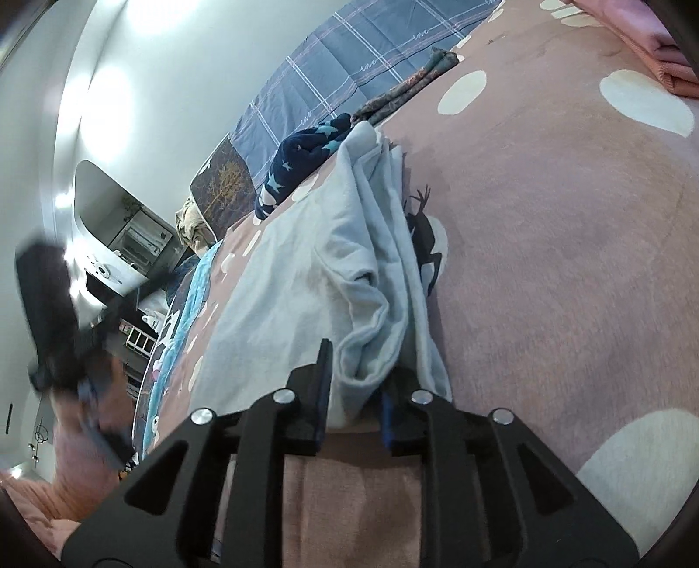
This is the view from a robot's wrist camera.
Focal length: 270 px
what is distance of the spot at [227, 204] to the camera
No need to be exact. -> 136 cm, roughly.
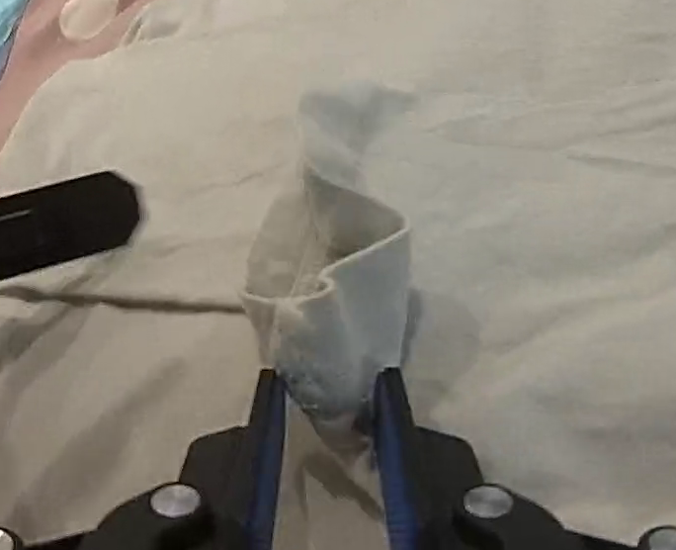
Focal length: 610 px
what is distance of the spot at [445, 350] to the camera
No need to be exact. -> 13 cm, roughly.
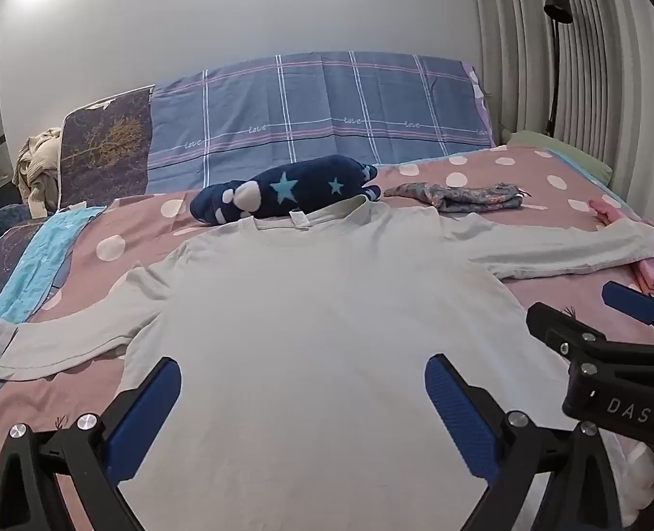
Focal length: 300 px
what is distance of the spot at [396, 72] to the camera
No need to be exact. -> 105 cm, roughly.
